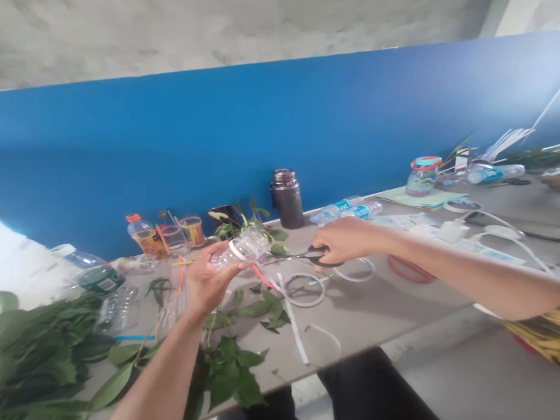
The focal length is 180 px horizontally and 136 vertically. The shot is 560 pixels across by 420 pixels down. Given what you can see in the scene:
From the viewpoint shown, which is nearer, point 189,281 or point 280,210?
point 189,281

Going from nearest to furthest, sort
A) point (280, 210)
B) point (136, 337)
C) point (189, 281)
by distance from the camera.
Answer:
point (189, 281), point (136, 337), point (280, 210)

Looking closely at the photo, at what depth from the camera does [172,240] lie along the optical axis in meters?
0.570

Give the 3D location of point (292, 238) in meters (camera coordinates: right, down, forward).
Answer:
(0.036, 0.122, 0.599)

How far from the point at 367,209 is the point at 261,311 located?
494mm

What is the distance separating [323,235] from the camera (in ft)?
1.001

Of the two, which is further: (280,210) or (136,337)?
(280,210)

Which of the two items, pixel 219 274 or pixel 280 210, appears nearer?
pixel 219 274

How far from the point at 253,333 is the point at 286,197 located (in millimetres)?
427

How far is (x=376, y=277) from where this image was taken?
1.419 ft

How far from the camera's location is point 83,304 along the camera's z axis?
1.259 ft

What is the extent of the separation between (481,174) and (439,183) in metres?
0.132

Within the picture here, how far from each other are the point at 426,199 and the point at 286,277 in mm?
644

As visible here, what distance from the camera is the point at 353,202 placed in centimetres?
70.0

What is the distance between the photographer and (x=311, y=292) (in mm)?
404

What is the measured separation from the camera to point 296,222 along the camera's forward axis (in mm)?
634

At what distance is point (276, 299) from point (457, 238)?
0.456 metres

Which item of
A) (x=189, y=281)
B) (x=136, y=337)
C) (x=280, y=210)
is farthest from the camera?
(x=280, y=210)

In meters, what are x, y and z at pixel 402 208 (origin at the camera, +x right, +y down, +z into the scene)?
(0.440, -0.010, 0.712)

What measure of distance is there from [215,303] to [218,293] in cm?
2.0

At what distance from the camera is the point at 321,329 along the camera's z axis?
0.334 metres

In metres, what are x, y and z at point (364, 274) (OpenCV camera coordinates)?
(0.191, 0.196, 0.441)

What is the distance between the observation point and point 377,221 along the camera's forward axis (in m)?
0.666
